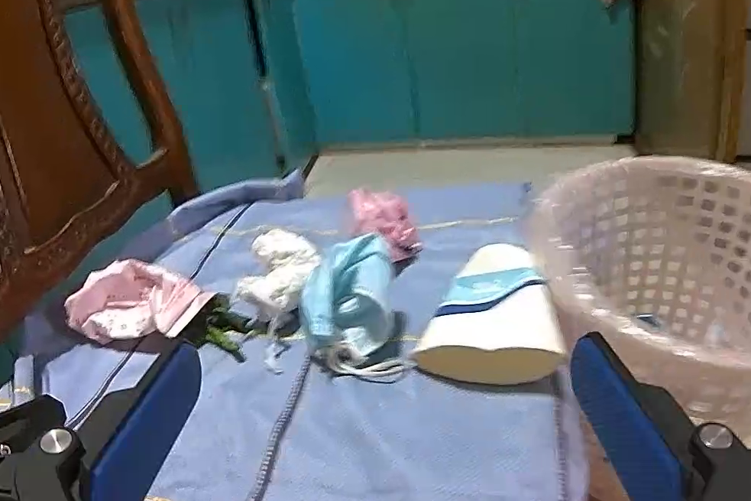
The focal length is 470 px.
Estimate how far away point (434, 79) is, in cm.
172.3
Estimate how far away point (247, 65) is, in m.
1.357
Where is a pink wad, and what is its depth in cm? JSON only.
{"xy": [130, 298], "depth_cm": 35.3}
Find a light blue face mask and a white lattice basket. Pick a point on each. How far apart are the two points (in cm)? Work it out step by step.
Light blue face mask: pixel (347, 315), depth ≈ 29.3 cm
White lattice basket: pixel (749, 284), depth ≈ 35.9 cm
Offset in the image plane ≈ 38.1 cm
Depth offset = 35.9 − 29.3 = 6.6 cm
Straight-line distance = √(offset in the image plane² + depth offset²) = √(38.1² + 6.6²) = 38.7 cm
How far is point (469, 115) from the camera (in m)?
1.761
